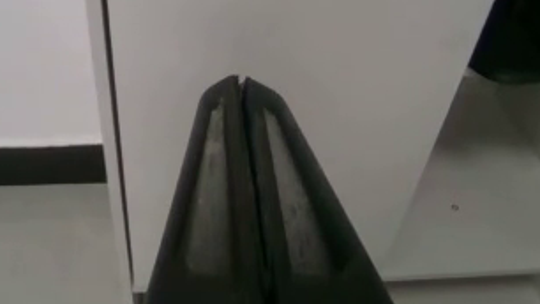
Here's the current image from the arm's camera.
Operator: Camera distance of the point at (x=85, y=59)?
Robot: 28.3 in
Operator: how far between the point at (x=27, y=195) and the point at (x=2, y=260)
Robot: 4.3 in
Operator: Out of the point at (x=359, y=43) and the point at (x=498, y=98), which one is the farther away?
Robot: The point at (x=498, y=98)
